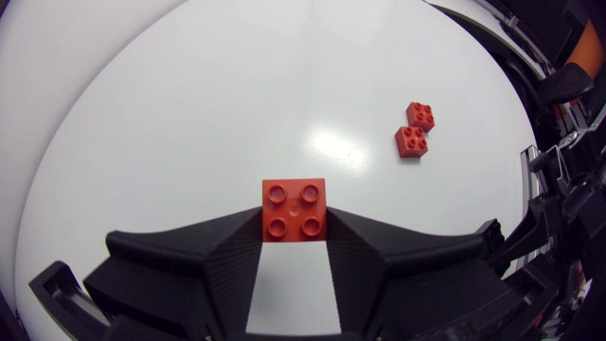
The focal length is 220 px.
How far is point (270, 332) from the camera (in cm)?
14.7
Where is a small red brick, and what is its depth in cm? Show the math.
Location: (294, 208)
Endpoints: (294, 179), (294, 242)
Span in pixels = 242 - 179 = 63 px
True span ≈ 3.0 cm
Depth = focal length × true span / span in pixels = 220 × 3.0 / 63 = 10.5 cm
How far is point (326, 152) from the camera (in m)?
0.230
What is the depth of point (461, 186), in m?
0.212
